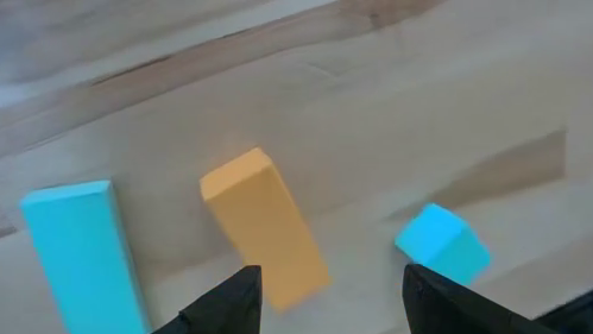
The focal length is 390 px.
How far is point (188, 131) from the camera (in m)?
0.16
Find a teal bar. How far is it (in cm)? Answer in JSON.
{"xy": [87, 268], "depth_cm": 15.2}
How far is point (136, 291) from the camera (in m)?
0.17
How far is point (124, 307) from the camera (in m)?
0.16
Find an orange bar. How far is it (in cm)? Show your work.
Location: (265, 226)
Edges: (236, 248), (299, 209)
Size in pixels = sqrt((299 - 236)^2 + (248 - 209)^2) = 74 px
True size: about 2.9 cm
Distance from the camera = focal length * true size / size in pixels = 390 * 2.9 / 74 = 15.3 cm
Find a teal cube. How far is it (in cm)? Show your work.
Location: (442, 243)
Edges: (413, 218), (475, 275)
Size in pixels = sqrt((475 - 413)^2 + (275 - 218)^2) = 84 px
True size: about 4.1 cm
Distance from the camera = focal length * true size / size in pixels = 390 * 4.1 / 84 = 19.0 cm
